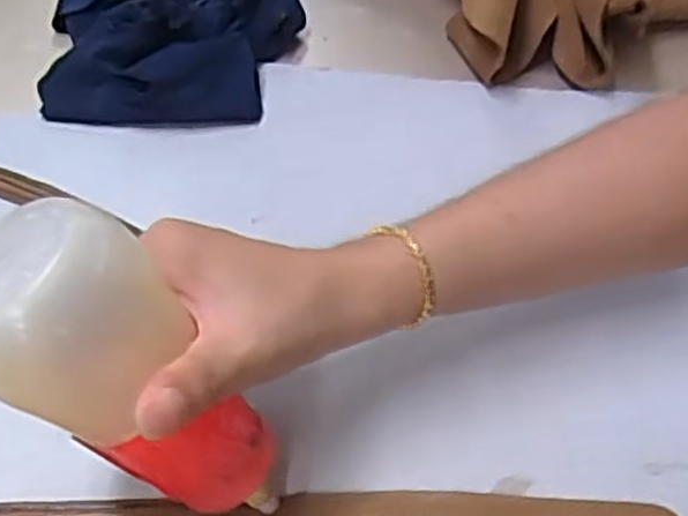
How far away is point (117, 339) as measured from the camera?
259 mm

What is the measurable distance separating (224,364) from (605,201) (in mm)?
180

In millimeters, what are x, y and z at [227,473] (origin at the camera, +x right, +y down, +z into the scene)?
(-42, 78, 299)

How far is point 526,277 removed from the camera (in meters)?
0.372

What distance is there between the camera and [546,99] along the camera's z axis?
0.518 metres

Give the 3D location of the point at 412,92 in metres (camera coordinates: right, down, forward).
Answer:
(0.040, -0.096, 0.516)

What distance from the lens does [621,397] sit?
0.399 m

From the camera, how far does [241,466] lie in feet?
0.989

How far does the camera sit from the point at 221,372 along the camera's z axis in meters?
0.274

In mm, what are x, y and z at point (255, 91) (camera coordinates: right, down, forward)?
(-50, -92, 487)

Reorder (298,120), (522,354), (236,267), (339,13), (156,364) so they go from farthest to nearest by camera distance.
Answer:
(339,13) → (298,120) → (522,354) → (236,267) → (156,364)

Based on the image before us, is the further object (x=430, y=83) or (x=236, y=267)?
(x=430, y=83)

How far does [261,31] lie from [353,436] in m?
0.257

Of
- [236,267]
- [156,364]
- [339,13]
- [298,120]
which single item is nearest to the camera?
[156,364]

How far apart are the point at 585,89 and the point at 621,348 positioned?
0.590 feet

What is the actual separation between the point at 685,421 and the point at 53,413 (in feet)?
0.929

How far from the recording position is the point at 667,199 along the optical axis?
363mm

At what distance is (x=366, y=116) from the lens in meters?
0.506

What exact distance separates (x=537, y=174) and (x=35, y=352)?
22.3 centimetres

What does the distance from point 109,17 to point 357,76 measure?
149mm

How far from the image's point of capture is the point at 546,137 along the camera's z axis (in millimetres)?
507
